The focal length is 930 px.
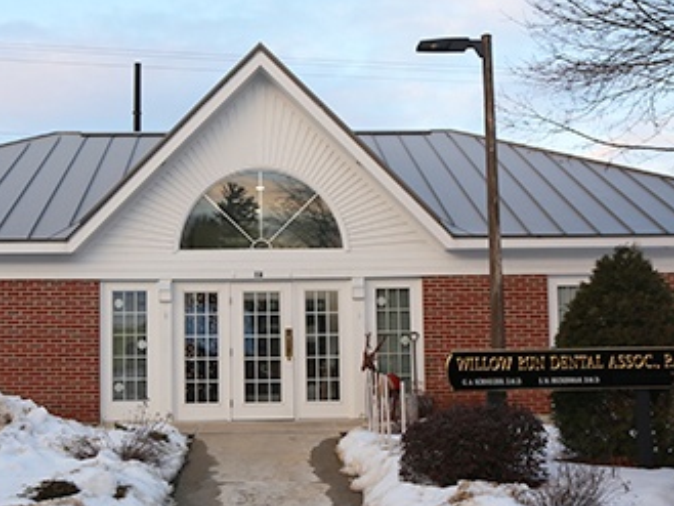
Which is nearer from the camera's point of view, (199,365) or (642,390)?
(642,390)

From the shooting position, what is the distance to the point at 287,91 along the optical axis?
570 inches

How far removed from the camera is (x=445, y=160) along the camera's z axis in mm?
18516

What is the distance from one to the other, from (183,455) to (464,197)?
24.1 ft

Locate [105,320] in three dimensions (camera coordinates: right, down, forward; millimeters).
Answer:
(-3663, 1070, 14446)

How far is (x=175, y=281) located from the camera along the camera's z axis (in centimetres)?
1454

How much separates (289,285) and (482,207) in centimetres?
359

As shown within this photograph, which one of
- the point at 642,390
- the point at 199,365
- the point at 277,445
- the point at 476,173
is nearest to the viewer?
the point at 642,390

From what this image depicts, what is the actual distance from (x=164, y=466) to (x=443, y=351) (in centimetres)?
595

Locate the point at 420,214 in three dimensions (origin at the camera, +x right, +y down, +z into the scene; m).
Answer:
(1.27, -0.59, 14.30)

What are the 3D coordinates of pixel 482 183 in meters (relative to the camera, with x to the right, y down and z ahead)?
(2.64, -1.27, 17.24)

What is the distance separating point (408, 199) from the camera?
14290 mm

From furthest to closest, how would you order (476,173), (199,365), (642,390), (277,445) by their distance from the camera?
(476,173)
(199,365)
(277,445)
(642,390)

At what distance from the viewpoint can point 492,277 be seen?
1064 centimetres

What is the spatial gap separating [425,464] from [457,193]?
8.40 metres

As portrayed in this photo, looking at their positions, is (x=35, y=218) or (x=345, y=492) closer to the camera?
(x=345, y=492)

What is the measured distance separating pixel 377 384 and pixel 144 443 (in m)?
3.29

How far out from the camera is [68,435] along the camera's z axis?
10802 mm

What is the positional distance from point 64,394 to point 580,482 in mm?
8981

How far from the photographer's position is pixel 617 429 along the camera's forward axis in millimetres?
9834

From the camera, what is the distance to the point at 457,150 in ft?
63.5

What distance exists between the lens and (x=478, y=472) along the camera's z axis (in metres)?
8.57

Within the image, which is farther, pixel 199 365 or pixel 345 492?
pixel 199 365
